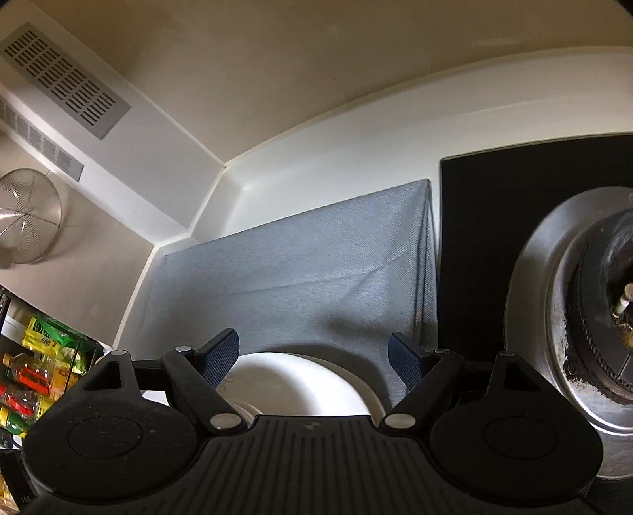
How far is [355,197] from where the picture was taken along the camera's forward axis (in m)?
0.317

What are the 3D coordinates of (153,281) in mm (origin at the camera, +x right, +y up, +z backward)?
(-303, -30, -515)

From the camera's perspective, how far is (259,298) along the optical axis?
0.333 metres

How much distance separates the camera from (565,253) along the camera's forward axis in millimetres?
149

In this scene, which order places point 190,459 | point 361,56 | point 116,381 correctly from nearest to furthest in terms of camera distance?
point 190,459
point 116,381
point 361,56

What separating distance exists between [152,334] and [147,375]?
449mm

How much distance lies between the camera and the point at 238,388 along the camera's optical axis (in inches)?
9.68

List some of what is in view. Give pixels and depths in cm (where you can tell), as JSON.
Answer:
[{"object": "white dish", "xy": [297, 384], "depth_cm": 21.7}, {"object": "black cooktop", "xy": [474, 237], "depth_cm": 20.9}, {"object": "steel burner", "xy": [568, 317]}]

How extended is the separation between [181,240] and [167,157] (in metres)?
0.142

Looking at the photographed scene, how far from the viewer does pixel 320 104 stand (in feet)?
1.142

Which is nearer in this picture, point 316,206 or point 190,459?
point 190,459

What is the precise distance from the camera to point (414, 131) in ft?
1.029

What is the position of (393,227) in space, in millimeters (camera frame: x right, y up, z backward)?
(75, 34, -260)

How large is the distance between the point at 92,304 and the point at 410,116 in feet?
1.908

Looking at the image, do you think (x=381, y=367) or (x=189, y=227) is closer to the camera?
(x=381, y=367)

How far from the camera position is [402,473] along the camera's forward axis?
0.042m

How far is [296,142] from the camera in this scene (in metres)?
0.402

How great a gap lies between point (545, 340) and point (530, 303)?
0.028 metres
